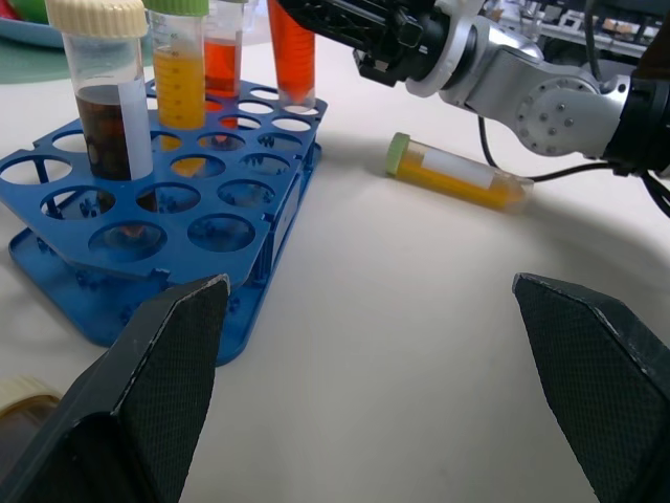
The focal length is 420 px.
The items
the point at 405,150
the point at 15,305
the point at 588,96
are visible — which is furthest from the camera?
the point at 405,150

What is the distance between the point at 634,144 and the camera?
0.273 metres

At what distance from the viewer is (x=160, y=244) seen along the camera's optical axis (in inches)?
6.80

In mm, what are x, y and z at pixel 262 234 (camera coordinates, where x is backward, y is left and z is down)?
(-178, 31, -8)

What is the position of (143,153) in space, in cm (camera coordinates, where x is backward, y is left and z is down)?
(-19.7, 9.1, -4.8)

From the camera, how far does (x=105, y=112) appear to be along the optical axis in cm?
17.6

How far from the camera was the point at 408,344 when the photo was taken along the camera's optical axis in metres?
0.199

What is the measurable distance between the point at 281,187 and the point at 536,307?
150 millimetres

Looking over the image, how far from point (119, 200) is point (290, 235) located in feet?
0.335

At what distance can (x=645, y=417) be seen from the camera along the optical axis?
0.198 ft

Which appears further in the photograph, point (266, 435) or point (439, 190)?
point (439, 190)

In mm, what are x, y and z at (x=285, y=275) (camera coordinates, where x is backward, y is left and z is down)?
(-226, 27, 12)

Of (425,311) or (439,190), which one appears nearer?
(425,311)

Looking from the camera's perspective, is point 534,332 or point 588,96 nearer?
point 534,332

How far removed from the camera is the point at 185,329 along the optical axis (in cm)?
7.7

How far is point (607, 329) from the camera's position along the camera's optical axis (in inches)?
2.71

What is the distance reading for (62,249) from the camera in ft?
0.496

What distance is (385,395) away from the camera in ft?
0.571

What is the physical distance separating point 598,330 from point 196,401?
0.245 ft

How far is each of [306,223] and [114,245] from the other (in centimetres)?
12.5

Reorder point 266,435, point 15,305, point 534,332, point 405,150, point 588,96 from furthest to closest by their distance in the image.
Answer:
point 405,150 > point 588,96 > point 15,305 > point 266,435 > point 534,332

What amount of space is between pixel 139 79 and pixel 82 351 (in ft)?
0.390
